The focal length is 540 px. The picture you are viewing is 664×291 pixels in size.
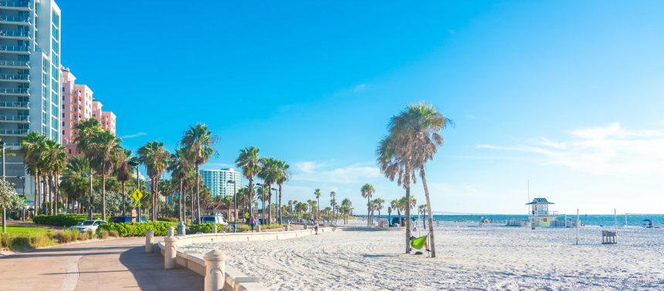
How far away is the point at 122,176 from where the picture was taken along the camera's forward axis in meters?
63.0

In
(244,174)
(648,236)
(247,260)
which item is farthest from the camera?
(244,174)

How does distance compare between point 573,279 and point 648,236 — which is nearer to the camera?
point 573,279

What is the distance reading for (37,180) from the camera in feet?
214

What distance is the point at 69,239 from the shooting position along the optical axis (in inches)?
1168

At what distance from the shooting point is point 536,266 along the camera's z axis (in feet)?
74.7

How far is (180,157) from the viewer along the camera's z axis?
65.8m

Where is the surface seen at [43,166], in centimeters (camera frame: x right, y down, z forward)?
(-3255, 233, 5916)

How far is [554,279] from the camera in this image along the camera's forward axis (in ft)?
60.3

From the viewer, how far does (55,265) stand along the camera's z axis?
17.3 m

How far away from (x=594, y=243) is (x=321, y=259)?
26.8 meters

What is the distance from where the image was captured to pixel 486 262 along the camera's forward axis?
2459 cm

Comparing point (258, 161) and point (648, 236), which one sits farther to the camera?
point (258, 161)

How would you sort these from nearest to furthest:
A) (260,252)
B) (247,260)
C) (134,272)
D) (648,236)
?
(134,272) → (247,260) → (260,252) → (648,236)

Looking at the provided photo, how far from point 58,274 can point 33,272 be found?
3.54ft

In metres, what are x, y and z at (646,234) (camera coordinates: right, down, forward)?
(33.45, 9.54, 60.61)

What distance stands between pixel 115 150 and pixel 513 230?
2111 inches

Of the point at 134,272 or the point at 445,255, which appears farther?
the point at 445,255

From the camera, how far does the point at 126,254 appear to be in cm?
2156

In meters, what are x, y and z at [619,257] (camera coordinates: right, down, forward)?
(14.44, 5.67, 28.51)

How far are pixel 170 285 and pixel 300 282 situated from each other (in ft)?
15.5

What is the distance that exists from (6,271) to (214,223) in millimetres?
35714

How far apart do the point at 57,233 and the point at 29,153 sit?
116 feet
